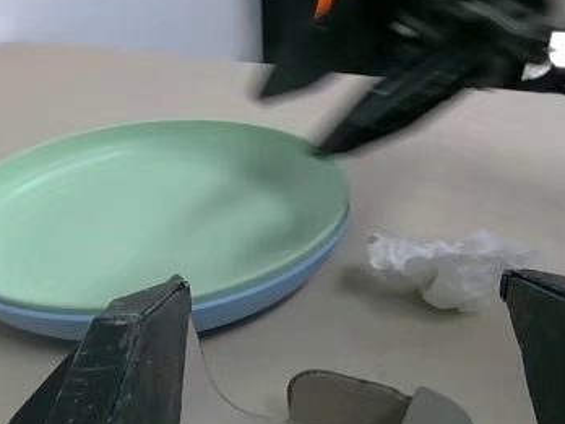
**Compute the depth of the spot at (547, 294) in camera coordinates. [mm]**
Around 90 millimetres.

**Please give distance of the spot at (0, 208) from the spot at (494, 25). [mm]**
Estimated: 253 millimetres.

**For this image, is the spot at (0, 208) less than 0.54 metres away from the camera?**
Yes

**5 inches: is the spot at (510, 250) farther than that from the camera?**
Yes

